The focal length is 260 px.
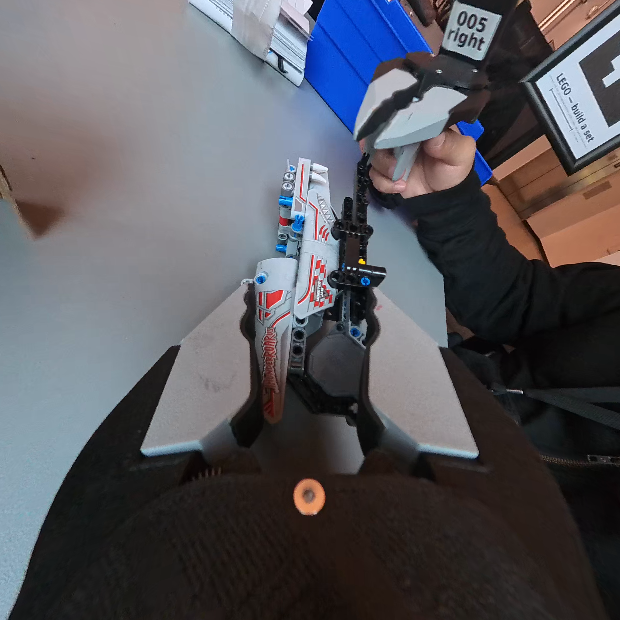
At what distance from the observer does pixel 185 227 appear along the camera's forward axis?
0.549 ft

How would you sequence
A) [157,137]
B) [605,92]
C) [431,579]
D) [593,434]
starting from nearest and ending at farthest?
[431,579] → [157,137] → [593,434] → [605,92]

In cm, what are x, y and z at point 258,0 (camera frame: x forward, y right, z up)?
(20.8, -4.0, 24.0)

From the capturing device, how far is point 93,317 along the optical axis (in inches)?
4.81

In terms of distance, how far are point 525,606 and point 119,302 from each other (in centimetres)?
16.2

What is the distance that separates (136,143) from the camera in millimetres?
169

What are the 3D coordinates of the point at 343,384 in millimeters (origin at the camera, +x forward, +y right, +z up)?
(133, 17, -38)

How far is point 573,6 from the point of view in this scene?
360.1 cm

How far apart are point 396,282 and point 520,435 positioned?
247mm

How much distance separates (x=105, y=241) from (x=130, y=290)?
2.9 cm

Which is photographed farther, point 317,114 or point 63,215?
point 317,114

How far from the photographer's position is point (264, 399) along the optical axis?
12.8 cm

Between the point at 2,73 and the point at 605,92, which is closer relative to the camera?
the point at 2,73

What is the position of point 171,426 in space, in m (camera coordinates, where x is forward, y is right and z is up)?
(0.066, -0.034, -0.029)

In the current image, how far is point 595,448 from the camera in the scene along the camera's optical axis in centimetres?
27.2

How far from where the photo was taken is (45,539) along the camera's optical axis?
4.8 centimetres

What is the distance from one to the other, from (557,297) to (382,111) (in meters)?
0.370

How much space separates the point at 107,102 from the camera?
167mm

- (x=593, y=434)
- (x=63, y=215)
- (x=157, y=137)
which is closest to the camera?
(x=63, y=215)

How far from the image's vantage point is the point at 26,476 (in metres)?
0.094

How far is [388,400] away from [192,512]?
0.166 feet

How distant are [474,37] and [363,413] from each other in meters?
0.318

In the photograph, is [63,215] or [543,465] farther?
[63,215]
